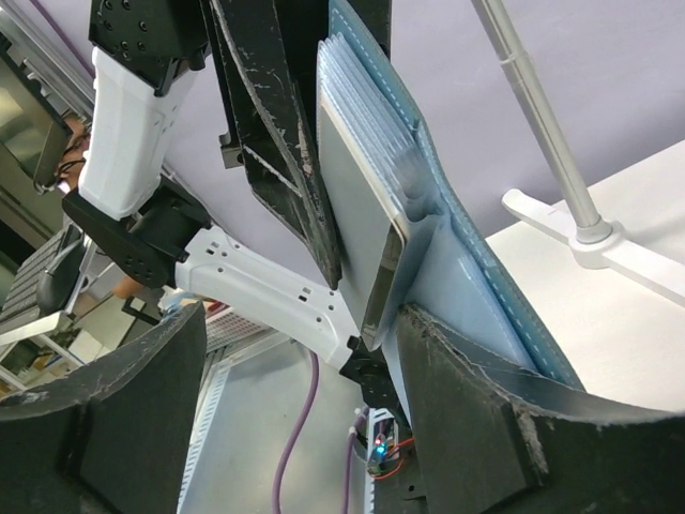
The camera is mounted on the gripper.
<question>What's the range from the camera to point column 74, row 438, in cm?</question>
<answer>about 6.2 centimetres</answer>
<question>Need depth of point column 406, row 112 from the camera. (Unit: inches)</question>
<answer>about 4.7 inches</answer>
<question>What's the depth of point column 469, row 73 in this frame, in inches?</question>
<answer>about 24.4 inches</answer>
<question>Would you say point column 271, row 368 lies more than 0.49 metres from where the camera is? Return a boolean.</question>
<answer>true</answer>
